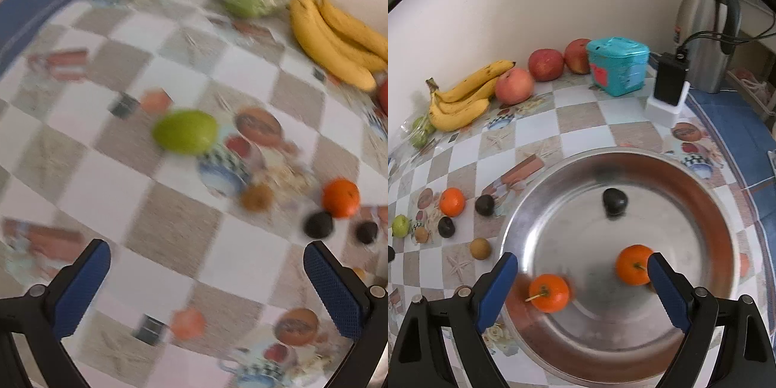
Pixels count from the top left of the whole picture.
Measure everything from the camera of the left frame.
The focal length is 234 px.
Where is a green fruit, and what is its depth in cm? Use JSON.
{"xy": [184, 132], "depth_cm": 17.7}
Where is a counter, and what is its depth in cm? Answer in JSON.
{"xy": [95, 181], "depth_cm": 18.6}
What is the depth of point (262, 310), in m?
0.18
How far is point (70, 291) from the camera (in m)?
0.07
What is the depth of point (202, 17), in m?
0.26
